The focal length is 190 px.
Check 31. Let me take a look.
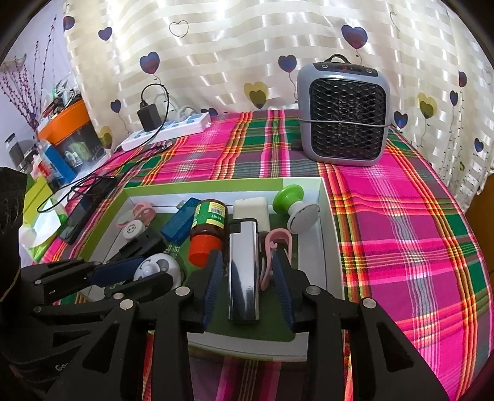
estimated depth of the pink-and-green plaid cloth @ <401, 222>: 148 millimetres
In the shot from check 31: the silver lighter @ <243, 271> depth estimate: 126 millimetres
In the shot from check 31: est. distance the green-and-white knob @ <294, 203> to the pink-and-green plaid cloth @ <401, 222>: 124 millimetres
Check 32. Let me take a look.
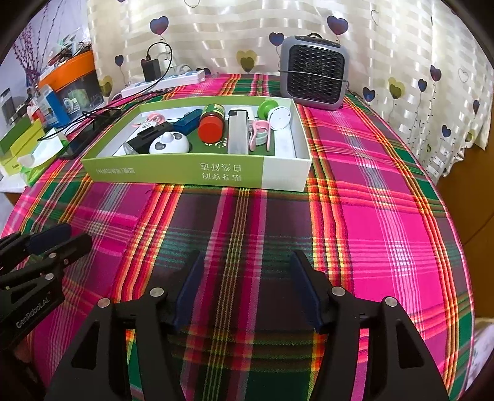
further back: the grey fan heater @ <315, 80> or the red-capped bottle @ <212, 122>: the grey fan heater
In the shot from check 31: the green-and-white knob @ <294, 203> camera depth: 157 millimetres
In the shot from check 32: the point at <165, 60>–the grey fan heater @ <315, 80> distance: 479 millimetres
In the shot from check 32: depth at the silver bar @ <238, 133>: 185 millimetres
